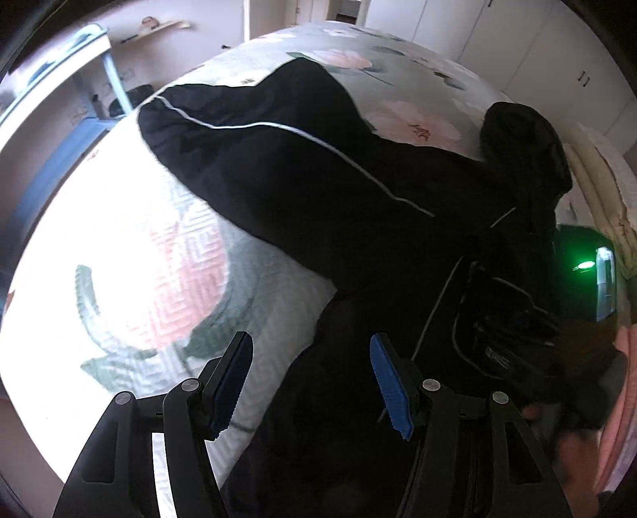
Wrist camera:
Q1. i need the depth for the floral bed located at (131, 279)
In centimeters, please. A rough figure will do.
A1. 20 centimeters

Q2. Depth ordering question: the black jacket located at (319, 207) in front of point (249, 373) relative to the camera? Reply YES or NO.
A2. NO

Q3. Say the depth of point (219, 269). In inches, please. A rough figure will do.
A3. 9 inches

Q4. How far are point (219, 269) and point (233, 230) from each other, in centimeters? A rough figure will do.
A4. 4 centimeters

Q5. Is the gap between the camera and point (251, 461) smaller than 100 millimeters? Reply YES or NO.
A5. NO

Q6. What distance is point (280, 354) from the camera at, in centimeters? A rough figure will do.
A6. 20 centimeters

